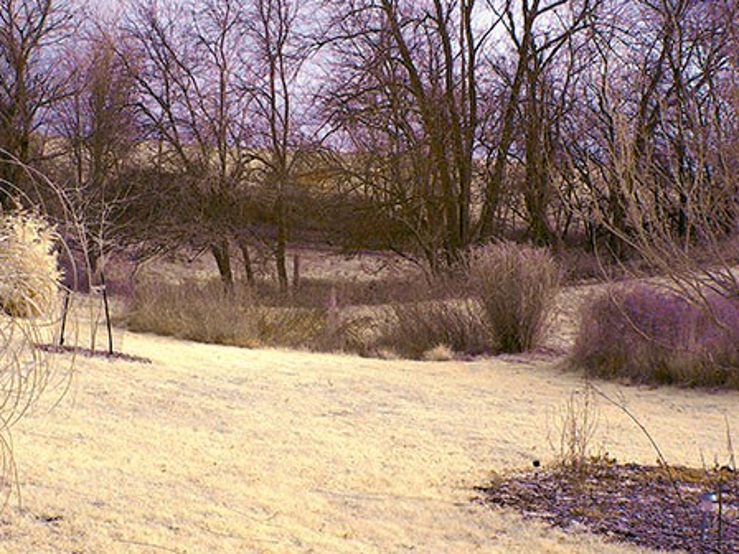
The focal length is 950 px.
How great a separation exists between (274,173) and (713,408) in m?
17.7

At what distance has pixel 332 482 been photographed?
6.10 meters

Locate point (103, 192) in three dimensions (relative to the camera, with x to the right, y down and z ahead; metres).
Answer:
(-5.96, -1.91, 20.70)

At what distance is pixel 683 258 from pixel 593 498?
159cm

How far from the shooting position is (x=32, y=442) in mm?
5851

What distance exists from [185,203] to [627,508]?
21209 millimetres

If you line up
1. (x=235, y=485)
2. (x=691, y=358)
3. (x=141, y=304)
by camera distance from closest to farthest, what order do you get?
(x=235, y=485) → (x=691, y=358) → (x=141, y=304)

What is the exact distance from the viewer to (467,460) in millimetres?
7136

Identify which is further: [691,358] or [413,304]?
[413,304]

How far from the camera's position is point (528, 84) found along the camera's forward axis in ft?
87.0

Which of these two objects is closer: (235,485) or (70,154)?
(235,485)

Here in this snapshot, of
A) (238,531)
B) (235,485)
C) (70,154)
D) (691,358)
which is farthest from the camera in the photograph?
(70,154)

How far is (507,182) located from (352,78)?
659 cm

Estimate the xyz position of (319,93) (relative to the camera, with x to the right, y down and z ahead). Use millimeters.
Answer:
(-1330, -4809, 24764)

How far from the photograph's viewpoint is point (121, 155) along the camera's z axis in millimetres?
25532

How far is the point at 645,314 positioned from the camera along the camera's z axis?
41.2 feet

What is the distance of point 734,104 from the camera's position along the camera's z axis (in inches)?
215

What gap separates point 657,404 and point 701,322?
76.8 inches

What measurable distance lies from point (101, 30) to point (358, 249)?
9557mm

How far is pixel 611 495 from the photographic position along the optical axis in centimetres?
609

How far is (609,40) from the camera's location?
2463 centimetres

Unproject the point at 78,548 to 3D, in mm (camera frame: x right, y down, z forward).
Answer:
(-1280, 1198, 4058)

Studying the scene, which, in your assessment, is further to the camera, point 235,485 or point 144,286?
point 144,286
